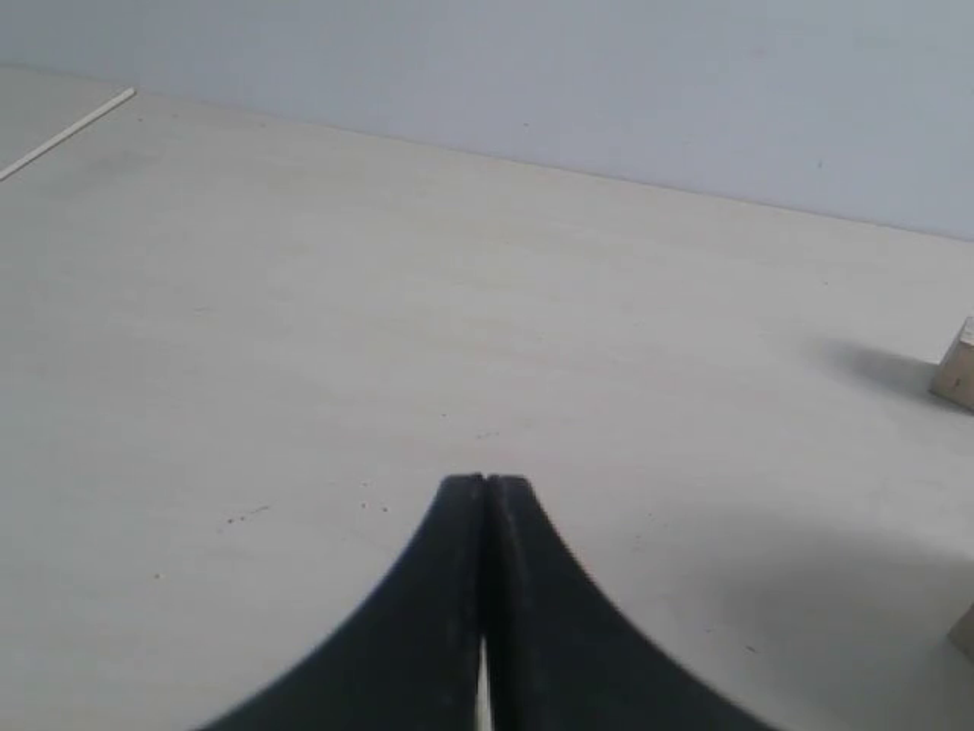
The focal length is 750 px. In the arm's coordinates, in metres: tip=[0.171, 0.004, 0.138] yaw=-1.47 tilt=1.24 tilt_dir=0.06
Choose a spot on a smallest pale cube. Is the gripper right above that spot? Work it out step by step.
Smallest pale cube: pixel (951, 384)
Going straight down, the gripper lands: below the image
Error right in the image: about 0.302 m
Error up in the image: about 0.258 m
Image right, in the arm's axes = (cos(yaw), sin(yaw)) = (cos(-1.47), sin(-1.47)) = (0.101, -0.995)
Image up, in the arm's axes = (-sin(yaw), cos(yaw)) = (0.995, 0.101)
Move = error right * image right + error up * image up = 0.302 * (0.101, -0.995) + 0.258 * (0.995, 0.101) = (0.287, -0.274) m
New position = tip + move = (0.171, 0.004) + (0.287, -0.274) = (0.458, -0.270) m
Length of the move = sqrt(0.287^2 + (-0.274)^2) = 0.397 m
Lined up (within 0.02 m)? 0.397 >= 0.02, so no
